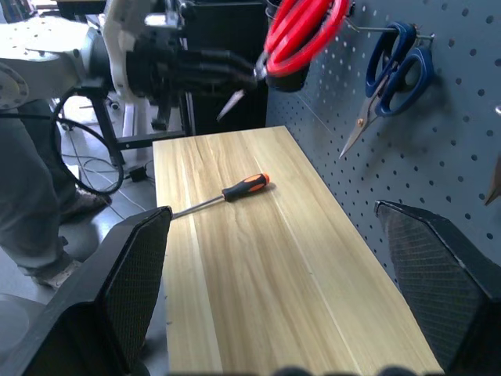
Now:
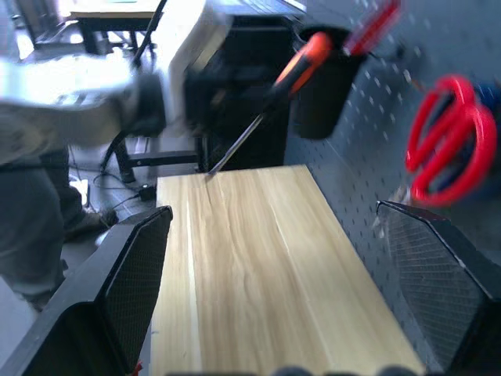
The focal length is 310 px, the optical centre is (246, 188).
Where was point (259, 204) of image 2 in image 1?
[245, 158]
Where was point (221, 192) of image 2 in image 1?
[210, 149]
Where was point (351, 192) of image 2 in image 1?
[322, 138]
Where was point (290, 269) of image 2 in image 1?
[274, 205]
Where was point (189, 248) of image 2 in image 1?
[186, 194]
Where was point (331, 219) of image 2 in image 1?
[308, 166]
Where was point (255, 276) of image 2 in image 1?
[244, 212]
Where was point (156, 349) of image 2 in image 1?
[166, 268]
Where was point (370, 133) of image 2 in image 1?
[334, 83]
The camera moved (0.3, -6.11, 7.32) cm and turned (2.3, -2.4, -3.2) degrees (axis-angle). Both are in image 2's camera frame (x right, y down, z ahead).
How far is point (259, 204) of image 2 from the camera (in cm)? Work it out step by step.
Match in image 1: (245, 158)
Lens distortion: small
Without the rotation = (245, 158) rotated by (-2.3, 2.4, 3.2) degrees = (259, 171)
Disparity in y = 171 − 204 = -33 px
Pixels from centre = 171 − 188 = -17 px
Depth = (focal length × move down − pixels from centre × move ahead) ÷ disparity = (310 × (-6.11) − (-17) × 7.32) ÷ (-33) = (-1894.1 − (-124.44)) ÷ (-33) = -1769.66 ÷ (-33) = 53.6 cm
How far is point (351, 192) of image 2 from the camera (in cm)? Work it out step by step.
Match in image 1: (322, 138)
Lens distortion: small
Without the rotation = (322, 138) rotated by (-2.3, 2.4, 3.2) degrees = (338, 155)
Disparity in y = 155 − 192 = -37 px
Pixels from centre = 155 − 188 = -33 px
Depth = (focal length × move down − pixels from centre × move ahead) ÷ disparity = (310 × (-6.11) − (-33) × 7.32) ÷ (-37) = (-1894.1 − (-241.56)) ÷ (-37) = -1652.54 ÷ (-37) = 44.7 cm
